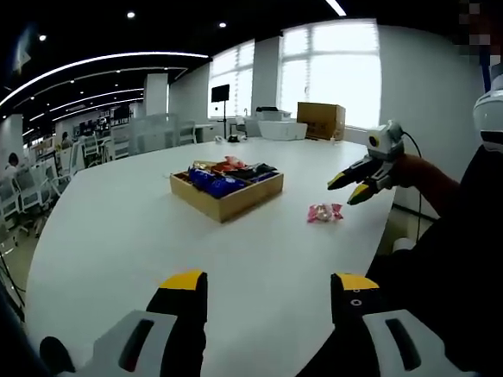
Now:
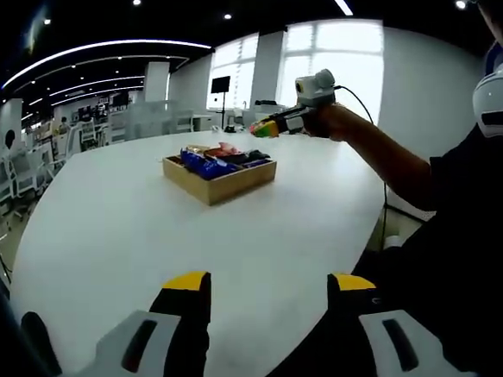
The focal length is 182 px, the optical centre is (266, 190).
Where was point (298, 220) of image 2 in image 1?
[308, 233]
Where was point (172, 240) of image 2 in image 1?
[187, 260]
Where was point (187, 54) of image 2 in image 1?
[185, 65]
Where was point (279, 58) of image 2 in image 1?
[277, 63]
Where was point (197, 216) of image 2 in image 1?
[209, 235]
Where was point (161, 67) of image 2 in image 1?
[160, 79]
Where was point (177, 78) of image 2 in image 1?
[176, 88]
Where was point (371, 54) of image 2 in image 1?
[367, 54]
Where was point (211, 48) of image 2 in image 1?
[209, 57]
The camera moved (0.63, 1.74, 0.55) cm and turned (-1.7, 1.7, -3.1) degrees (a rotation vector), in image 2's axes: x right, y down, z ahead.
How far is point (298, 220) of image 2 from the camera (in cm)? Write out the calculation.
Match in image 1: (308, 233)
Lens distortion: small
Without the rotation = (308, 233) rotated by (1.7, -1.7, 3.1) degrees = (300, 229)
Shift in y = 229 - 220 = 9 px, too small to triangulate
Estimated depth ≈ 29.3 cm
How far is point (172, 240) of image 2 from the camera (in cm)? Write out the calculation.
Match in image 1: (187, 260)
Lens distortion: too large to triangulate
Estimated depth ≈ 21.2 cm
